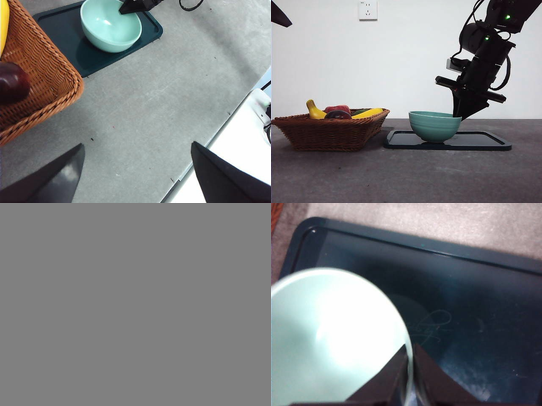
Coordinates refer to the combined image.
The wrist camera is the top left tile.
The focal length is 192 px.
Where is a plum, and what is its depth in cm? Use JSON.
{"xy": [12, 82], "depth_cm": 25.8}
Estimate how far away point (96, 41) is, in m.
0.363
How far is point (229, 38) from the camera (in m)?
0.579
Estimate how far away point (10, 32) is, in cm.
34.0
